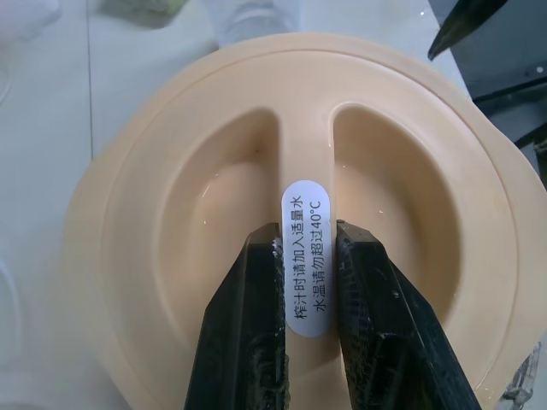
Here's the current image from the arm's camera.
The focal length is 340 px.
**Question:** What's the camera's distance to the surface at (171, 50)?
**Answer:** 0.377 m

**Question:** Say which is nearer to the lens: the surface at (420, 225) or the surface at (190, 24).
**Answer:** The surface at (420, 225)

**Question:** What's the distance to the surface at (455, 127) from the camera position?
**Answer:** 0.110 m

**Question:** what depth is the surface at (149, 337) at
**Answer:** 0.094 m

